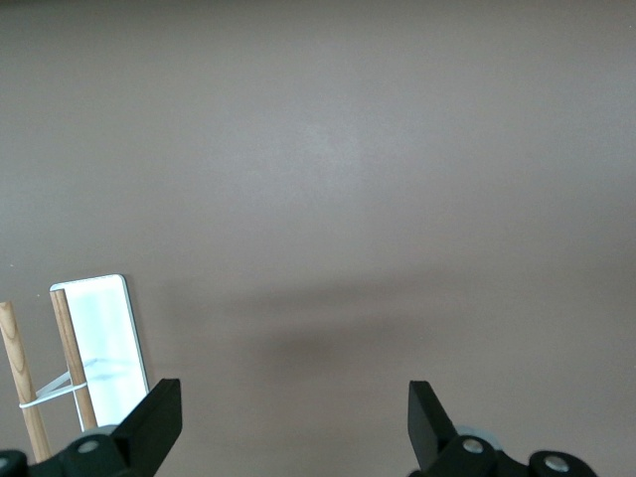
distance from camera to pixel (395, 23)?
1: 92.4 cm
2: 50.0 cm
2: 50.0 cm

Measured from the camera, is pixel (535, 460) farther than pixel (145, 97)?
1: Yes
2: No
2: No

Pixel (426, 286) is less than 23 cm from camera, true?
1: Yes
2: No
2: No

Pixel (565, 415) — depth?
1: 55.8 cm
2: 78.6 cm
1: 55.8 cm

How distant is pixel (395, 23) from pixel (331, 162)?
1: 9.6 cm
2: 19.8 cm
2: 19.8 cm

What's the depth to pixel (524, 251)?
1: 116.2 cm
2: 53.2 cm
2: 53.2 cm

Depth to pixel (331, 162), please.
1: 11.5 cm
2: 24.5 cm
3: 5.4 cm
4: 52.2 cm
4: 52.2 cm

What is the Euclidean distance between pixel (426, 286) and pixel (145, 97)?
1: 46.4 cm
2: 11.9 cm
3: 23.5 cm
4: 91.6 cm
1: 46.4 cm

